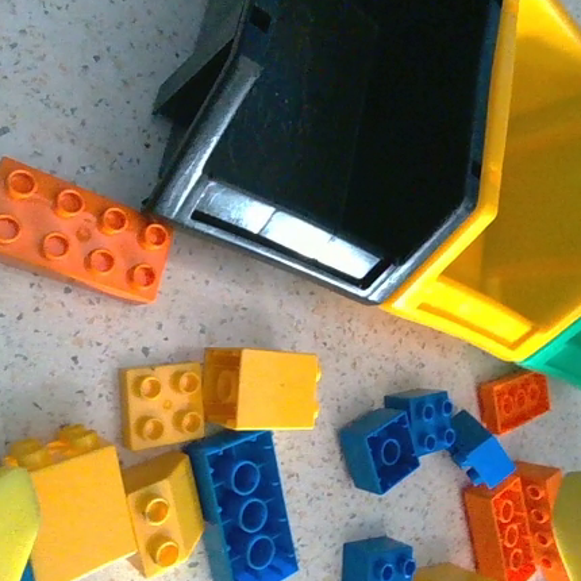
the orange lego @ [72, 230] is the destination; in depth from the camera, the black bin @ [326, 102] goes closer
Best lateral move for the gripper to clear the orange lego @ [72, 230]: right.
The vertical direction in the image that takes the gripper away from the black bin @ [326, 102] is down.
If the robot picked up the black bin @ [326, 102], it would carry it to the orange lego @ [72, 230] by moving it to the left in the frame.
